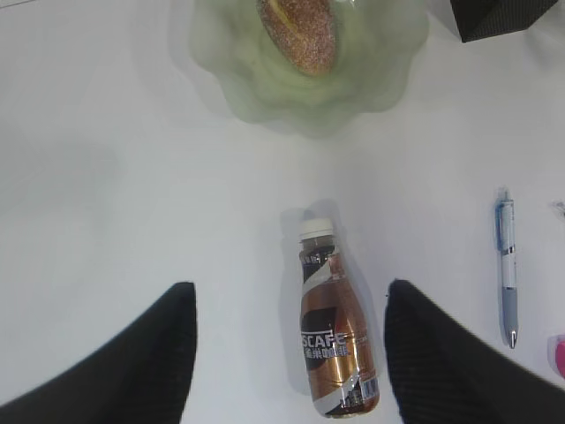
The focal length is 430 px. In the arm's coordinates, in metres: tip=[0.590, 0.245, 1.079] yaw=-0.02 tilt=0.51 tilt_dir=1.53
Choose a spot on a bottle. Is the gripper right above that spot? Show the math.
Bottle: at (338, 352)
Where the gripper would land: (282, 275)
Error right in the image ~ 0.046 m
Error up in the image ~ -0.059 m
Image right, in the arm's axes = (cos(yaw), sin(yaw)) = (cos(-0.02), sin(-0.02)) = (1.000, -0.020)
Image up, in the arm's axes = (-sin(yaw), cos(yaw)) = (0.020, 1.000)
Move = error right * image right + error up * image up = 0.046 * (1.000, -0.020) + (-0.059) * (0.020, 1.000) = (0.045, -0.060) m
Goal = tip + move = (0.590, 0.245) + (0.045, -0.060) = (0.635, 0.185) m
Distance to move = sqrt(0.045**2 + (-0.060)**2) = 0.075 m
Lined up (within 0.02 m)? 0.075 >= 0.02, so no
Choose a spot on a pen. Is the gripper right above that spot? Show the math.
Pen: at (505, 211)
Where the gripper would land: (282, 275)
Error right in the image ~ 0.214 m
Error up in the image ~ 0.063 m
Image right, in the arm's axes = (cos(yaw), sin(yaw)) = (cos(-0.02), sin(-0.02)) = (1.000, -0.020)
Image up, in the arm's axes = (-sin(yaw), cos(yaw)) = (0.020, 1.000)
Move = error right * image right + error up * image up = 0.214 * (1.000, -0.020) + 0.063 * (0.020, 1.000) = (0.215, 0.059) m
Goal = tip + move = (0.590, 0.245) + (0.215, 0.059) = (0.805, 0.304) m
Distance to move = sqrt(0.215**2 + 0.059**2) = 0.223 m
Lined up (within 0.02 m)? 0.223 >= 0.02, so no
